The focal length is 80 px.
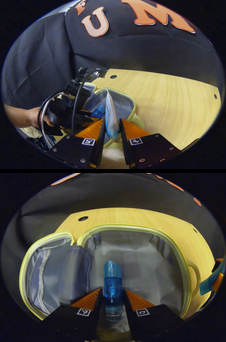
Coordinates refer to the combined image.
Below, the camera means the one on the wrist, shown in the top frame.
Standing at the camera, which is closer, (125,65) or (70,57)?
(125,65)

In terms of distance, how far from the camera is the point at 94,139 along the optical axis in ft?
0.209

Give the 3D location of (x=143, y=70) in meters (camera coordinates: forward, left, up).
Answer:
(0.491, -0.213, 0.114)

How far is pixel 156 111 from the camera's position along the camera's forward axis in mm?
247

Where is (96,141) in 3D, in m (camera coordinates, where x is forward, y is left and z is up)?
(0.062, 0.019, -0.076)

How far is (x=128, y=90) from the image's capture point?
15.90 inches

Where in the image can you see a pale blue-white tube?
(110,112)

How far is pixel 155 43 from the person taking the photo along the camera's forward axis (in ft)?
0.974

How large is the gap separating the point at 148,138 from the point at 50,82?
106.8 cm

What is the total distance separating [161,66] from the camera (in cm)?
38.7

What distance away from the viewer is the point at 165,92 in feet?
1.029

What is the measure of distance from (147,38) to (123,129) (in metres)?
0.450

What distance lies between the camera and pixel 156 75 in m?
0.449

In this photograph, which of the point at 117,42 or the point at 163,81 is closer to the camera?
the point at 163,81

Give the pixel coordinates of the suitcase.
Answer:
(133, 105)

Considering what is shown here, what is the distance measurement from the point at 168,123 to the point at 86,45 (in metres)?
0.814

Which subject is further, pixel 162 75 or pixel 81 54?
pixel 81 54

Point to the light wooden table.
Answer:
(167,105)

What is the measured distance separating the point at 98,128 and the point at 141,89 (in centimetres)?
33.2

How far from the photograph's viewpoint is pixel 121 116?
10.84 inches
